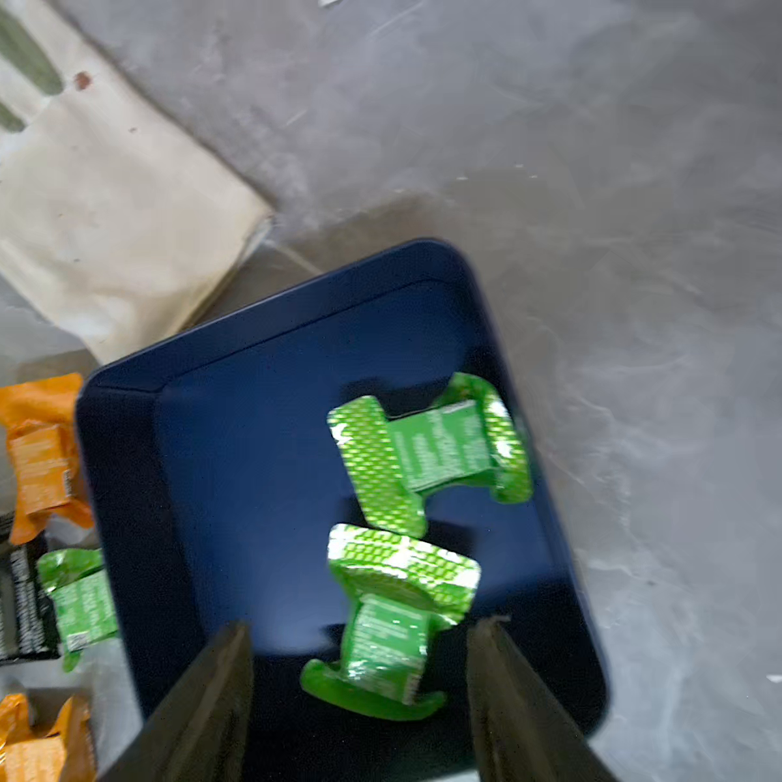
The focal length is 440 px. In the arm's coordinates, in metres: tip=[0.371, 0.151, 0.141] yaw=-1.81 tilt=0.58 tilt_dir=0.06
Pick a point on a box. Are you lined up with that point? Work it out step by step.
Box: at (254, 474)
Spot straight below the gripper: (396, 527)
Offset right in the image ≈ -0.078 m
Offset up in the image ≈ 0.020 m
Image right, in the arm's axes = (cos(yaw), sin(yaw)) = (cos(-1.81), sin(-1.81)) = (-0.237, -0.972)
Image up, in the arm's axes = (-sin(yaw), cos(yaw)) = (0.972, -0.237)
Move = offset right × image right + offset up × image up = -0.078 × (-0.237, -0.972) + 0.020 × (0.972, -0.237) = (0.038, 0.071) m
Goal = tip + move = (0.371, 0.151) + (0.038, 0.071) = (0.409, 0.222) m
Distance to move = √(0.038² + 0.071²) = 0.081 m
Lined up (within 0.02 m)? 0.081 ≥ 0.02, so no
